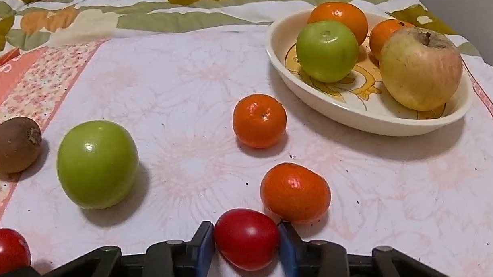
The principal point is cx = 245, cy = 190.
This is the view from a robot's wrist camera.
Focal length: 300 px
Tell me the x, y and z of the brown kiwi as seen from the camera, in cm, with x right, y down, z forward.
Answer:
(-18.2, -1.0, 18.4)
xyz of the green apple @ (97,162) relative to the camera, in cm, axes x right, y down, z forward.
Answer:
(-8.3, 0.1, 15.6)
